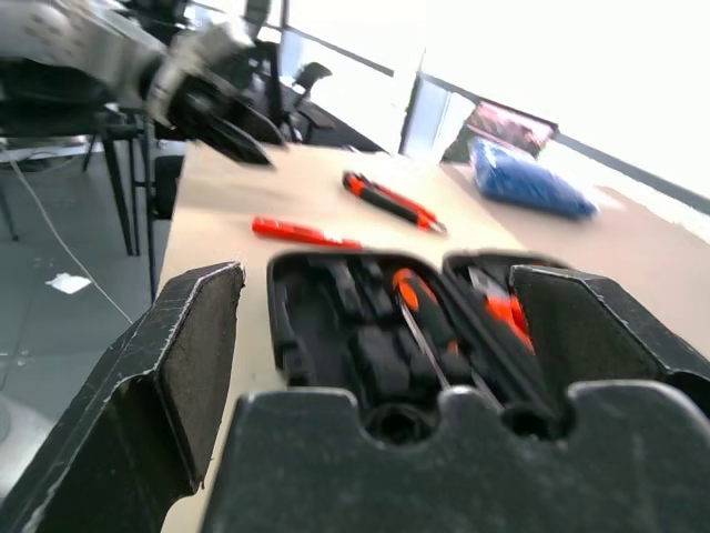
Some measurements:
Query: Distance of the surface at (265,240) from the lens? Roughly is fine.
Result: 41 cm
Query: Distance of the surface at (172,302) from the lens? Roughly is fine.
Result: 7 cm
Query: Distance of the surface at (244,132) from the lens? Roughly is fine.
Result: 43 cm
Query: Distance of the surface at (350,223) from the lens? Roughly is fine.
Result: 48 cm
